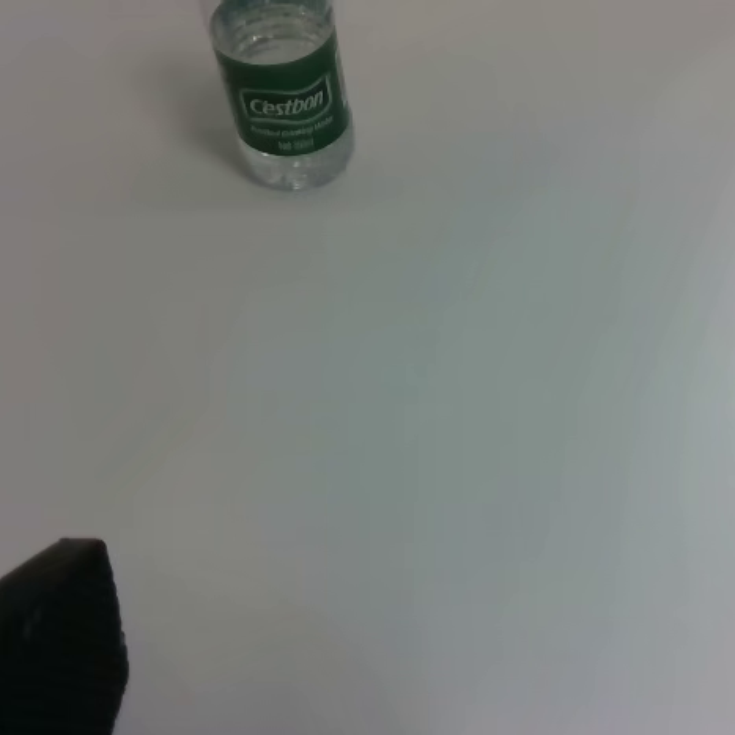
Centering the claw on the bottle at 282,96 means moving it 9.0 centimeters left and 2.2 centimeters up.
The forward offset of the bottle at 282,96 from the gripper's fingertips along the gripper's pointing direction is 35.6 centimeters.
